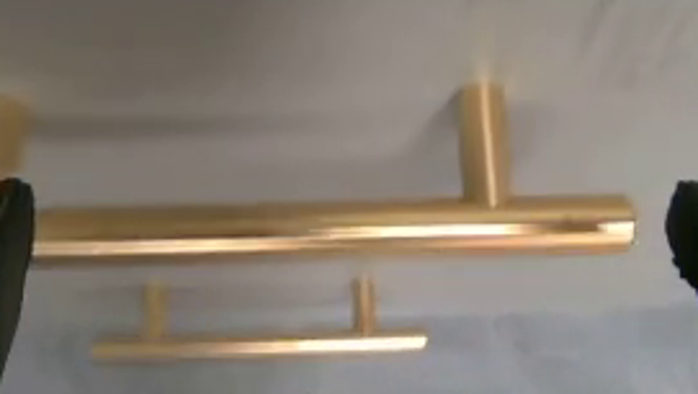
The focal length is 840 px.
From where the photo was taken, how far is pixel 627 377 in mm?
563

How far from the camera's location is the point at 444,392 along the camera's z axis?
1.806 feet

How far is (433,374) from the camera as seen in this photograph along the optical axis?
1.814 ft

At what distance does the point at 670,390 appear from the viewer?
22.17 inches
